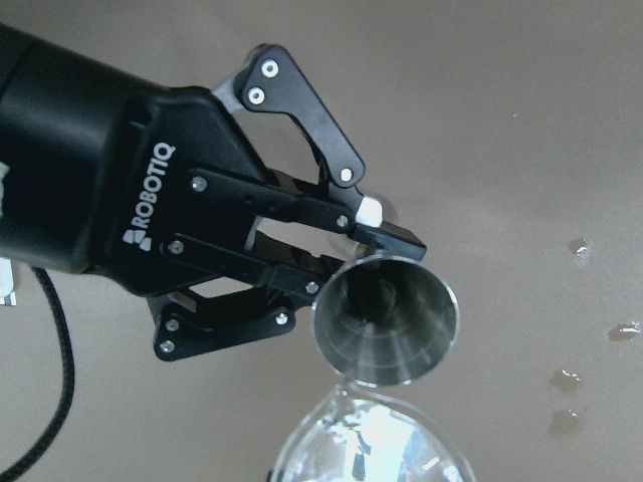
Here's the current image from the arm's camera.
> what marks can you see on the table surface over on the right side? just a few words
small wet-looking drops
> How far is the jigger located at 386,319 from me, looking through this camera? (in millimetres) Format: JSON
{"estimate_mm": 180}
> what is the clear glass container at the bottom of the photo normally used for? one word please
holding
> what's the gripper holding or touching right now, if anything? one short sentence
the gripper is holding a shiny silver metal cup.
